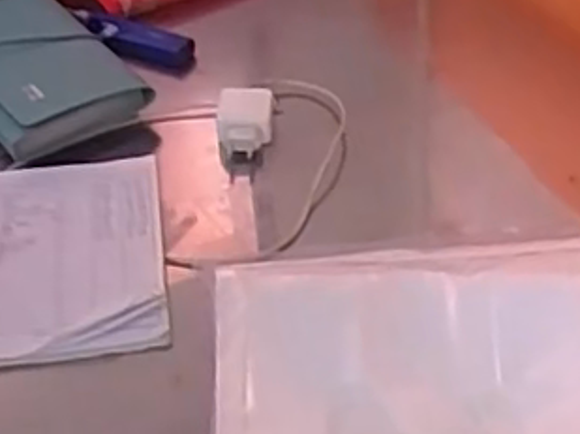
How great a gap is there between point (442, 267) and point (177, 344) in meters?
0.21

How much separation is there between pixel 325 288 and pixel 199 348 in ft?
0.36

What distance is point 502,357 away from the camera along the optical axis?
72.9cm

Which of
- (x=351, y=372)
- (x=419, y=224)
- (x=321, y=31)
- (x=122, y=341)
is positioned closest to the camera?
(x=351, y=372)

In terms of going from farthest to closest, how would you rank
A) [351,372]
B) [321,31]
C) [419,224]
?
[321,31] → [419,224] → [351,372]

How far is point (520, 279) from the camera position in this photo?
0.76 metres

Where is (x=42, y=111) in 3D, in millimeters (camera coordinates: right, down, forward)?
(-219, -93, 948)

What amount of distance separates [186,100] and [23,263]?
0.29 m

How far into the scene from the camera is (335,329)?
29.54 inches

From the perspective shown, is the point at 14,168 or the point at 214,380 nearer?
the point at 214,380

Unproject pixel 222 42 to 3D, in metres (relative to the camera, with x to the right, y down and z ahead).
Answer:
(-0.076, -0.197, 1.192)

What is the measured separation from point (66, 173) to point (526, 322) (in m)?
0.43

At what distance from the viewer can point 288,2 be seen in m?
1.23

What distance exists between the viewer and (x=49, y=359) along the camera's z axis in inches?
31.57

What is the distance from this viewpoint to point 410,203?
2.980ft

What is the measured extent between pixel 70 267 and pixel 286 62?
446 mm

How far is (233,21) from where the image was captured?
47.87 inches

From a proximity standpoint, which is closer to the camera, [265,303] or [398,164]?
[265,303]

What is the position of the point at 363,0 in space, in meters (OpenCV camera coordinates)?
(0.086, -0.252, 1.227)

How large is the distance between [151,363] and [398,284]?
19.6 centimetres

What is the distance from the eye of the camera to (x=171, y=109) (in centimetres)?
108.2

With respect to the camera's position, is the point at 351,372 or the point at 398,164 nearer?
the point at 351,372

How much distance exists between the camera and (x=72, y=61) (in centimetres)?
101.1
